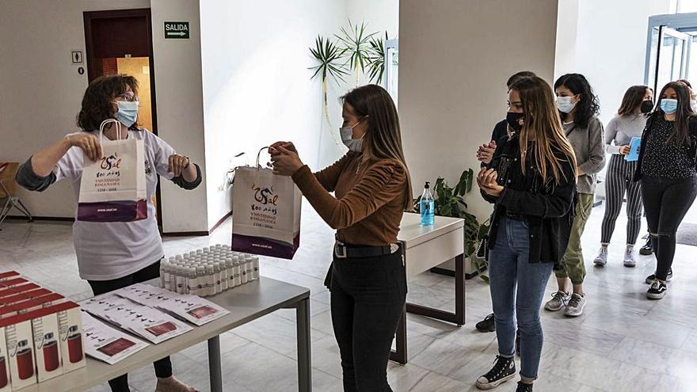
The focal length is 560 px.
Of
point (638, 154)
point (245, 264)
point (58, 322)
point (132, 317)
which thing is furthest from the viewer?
point (638, 154)

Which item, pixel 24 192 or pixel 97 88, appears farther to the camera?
pixel 24 192

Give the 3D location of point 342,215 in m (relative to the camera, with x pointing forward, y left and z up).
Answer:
(1.80, 0.02, -0.06)

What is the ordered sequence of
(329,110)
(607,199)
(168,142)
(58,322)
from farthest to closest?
(329,110) → (168,142) → (607,199) → (58,322)

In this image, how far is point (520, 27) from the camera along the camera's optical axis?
160 inches

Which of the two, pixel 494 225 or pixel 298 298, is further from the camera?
pixel 494 225

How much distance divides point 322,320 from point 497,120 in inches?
78.5

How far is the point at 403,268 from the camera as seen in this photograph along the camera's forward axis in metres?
2.05

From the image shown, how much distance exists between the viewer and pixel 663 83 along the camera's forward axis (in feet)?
22.3

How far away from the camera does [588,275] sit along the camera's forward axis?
4598 mm

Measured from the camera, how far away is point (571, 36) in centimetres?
411

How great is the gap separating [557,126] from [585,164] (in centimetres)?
118

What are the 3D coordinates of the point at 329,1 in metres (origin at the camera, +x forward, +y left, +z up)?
(8.55, 0.30, 2.99)

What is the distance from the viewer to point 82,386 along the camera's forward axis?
1.50 meters

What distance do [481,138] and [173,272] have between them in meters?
2.93

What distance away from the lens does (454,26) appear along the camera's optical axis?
14.4 ft

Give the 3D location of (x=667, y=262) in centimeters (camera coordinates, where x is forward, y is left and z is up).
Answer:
(408, -233, -49)

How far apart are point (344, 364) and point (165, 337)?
721 millimetres

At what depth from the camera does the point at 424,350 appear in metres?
3.25

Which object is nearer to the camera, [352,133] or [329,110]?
[352,133]

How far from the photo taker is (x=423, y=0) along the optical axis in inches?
178

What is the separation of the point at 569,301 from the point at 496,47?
192cm

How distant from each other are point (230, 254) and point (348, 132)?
0.70 m
